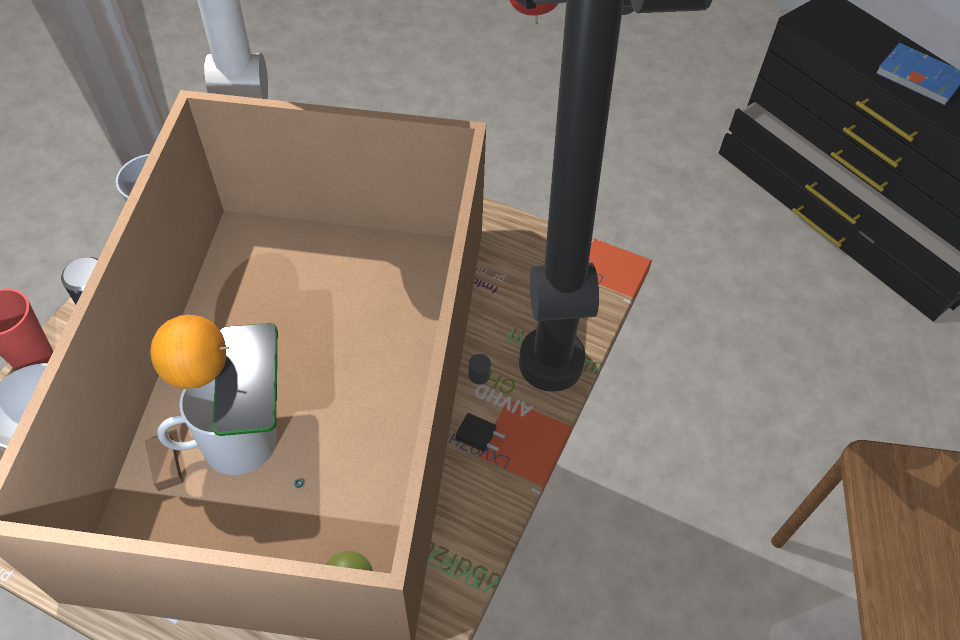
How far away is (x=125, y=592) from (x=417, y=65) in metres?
2.254

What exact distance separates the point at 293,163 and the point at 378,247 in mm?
170

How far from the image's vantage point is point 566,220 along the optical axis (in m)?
0.912

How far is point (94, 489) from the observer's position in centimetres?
98.9

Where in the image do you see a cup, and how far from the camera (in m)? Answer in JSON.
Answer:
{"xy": [25, 335], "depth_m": 1.058}

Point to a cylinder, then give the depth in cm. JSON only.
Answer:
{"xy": [479, 369], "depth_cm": 111.3}

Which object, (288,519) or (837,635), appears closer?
(288,519)

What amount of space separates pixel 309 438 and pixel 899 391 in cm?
167.7

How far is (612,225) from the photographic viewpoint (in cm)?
246.7

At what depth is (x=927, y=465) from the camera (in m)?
1.555

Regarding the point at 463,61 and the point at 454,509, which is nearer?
the point at 454,509

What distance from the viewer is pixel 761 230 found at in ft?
8.105

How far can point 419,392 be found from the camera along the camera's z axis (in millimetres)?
1124

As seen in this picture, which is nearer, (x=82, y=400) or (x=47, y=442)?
(x=47, y=442)

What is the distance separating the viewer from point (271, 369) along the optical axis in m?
1.003

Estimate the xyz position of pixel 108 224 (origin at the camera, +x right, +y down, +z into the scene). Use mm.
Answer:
(-1041, -268, 2423)

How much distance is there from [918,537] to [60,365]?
4.457 feet

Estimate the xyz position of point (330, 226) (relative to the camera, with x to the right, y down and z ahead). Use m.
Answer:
(-0.221, -0.138, 1.280)

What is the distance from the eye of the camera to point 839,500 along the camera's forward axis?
200.6cm
